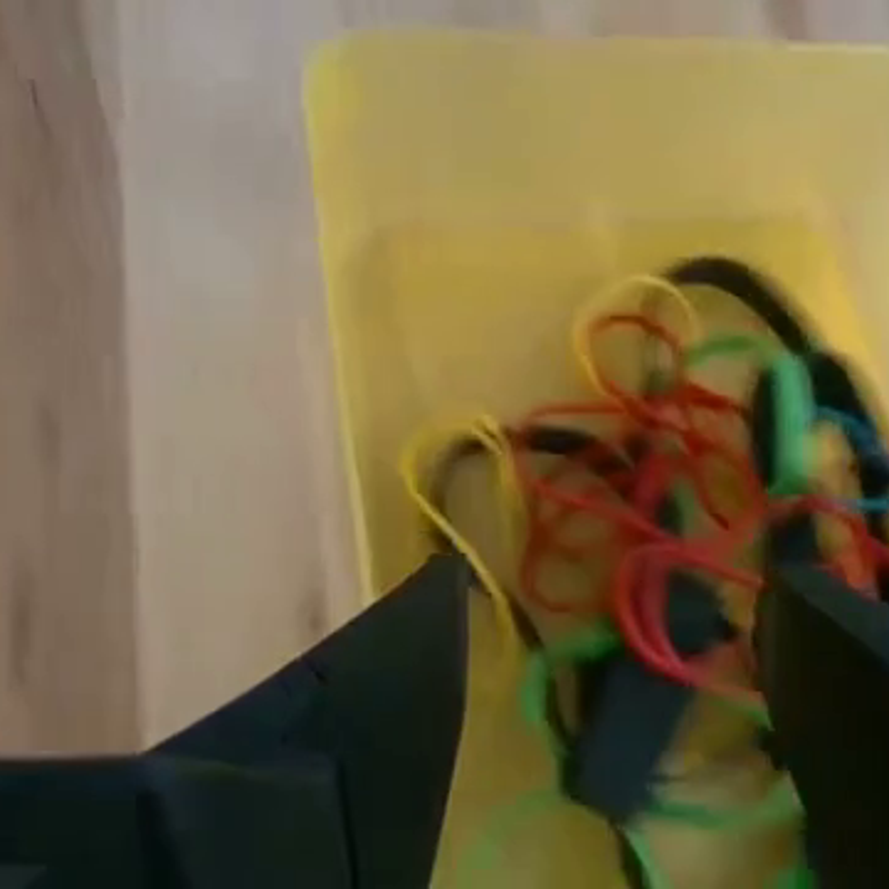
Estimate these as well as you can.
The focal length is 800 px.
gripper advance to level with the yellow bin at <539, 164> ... 5.1 inches
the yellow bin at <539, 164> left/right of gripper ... Left
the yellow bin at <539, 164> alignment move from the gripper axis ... Left by 0.5 inches and up by 2.0 inches
